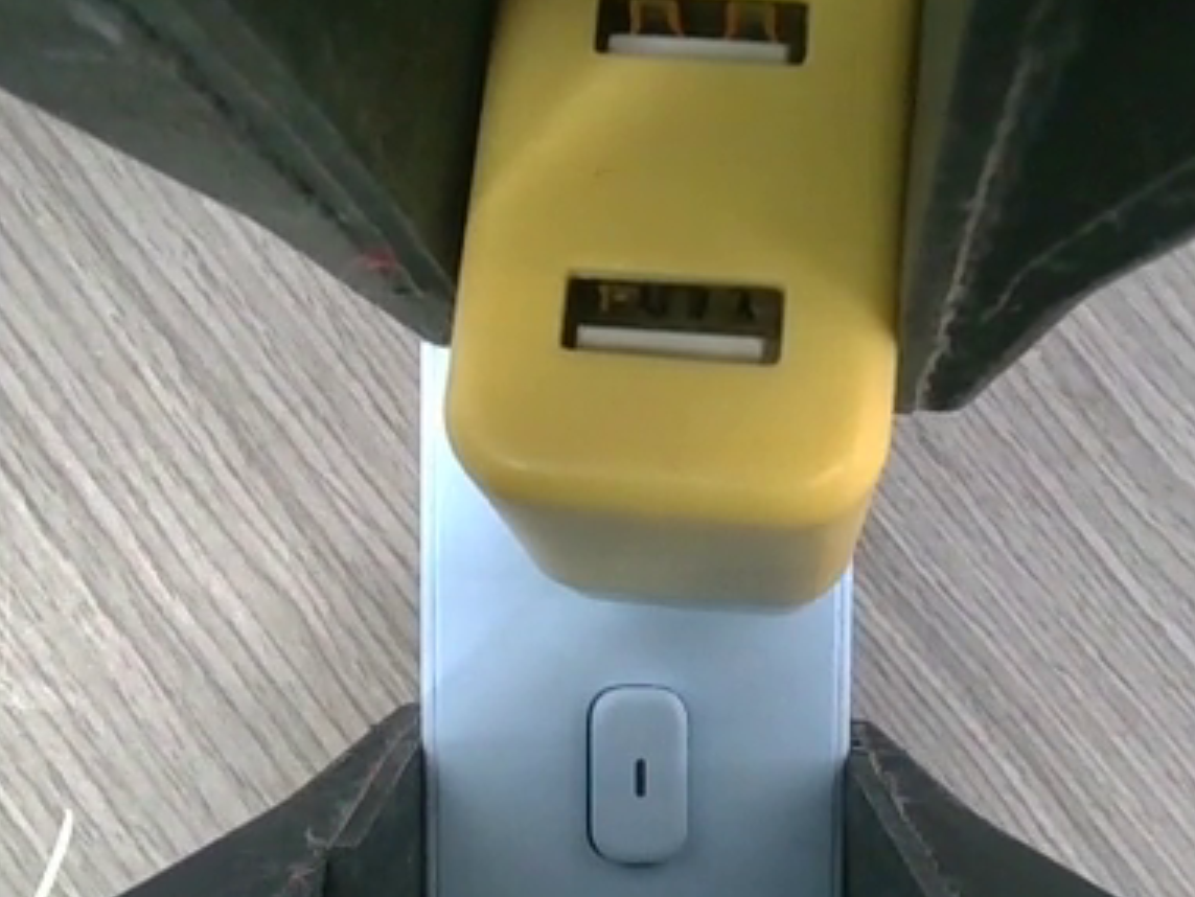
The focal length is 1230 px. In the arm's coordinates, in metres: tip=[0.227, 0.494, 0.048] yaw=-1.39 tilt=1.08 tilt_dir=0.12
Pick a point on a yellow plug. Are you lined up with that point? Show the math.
Yellow plug: pixel (682, 246)
Spot straight below the gripper: (646, 745)
Gap right in the picture ≈ -0.006 m, after correcting for the viewing angle (in raw pixels, the point is right of the landing spot)
Gap up in the picture ≈ 0.020 m
Picture right, in the arm's axes = (cos(yaw), sin(yaw)) = (cos(-1.39), sin(-1.39)) = (0.180, -0.984)
Picture up, in the arm's axes = (-sin(yaw), cos(yaw)) = (0.984, 0.180)
Move = gap right × picture right + gap up × picture up = -0.006 × (0.180, -0.984) + 0.020 × (0.984, 0.180) = (0.019, 0.010) m
Goal = tip + move = (0.227, 0.494) + (0.019, 0.010) = (0.246, 0.504) m
Distance to move = √(0.019² + 0.010²) = 0.021 m
Lined up (within 0.02 m)? 0.021 ≥ 0.02, so no
